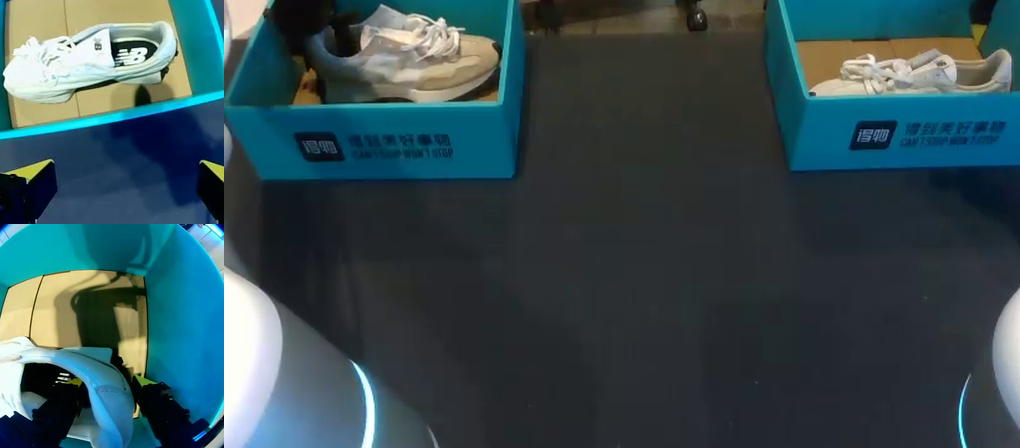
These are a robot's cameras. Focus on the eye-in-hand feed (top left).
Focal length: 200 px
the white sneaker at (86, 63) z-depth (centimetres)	25.0
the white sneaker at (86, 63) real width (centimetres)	8.2
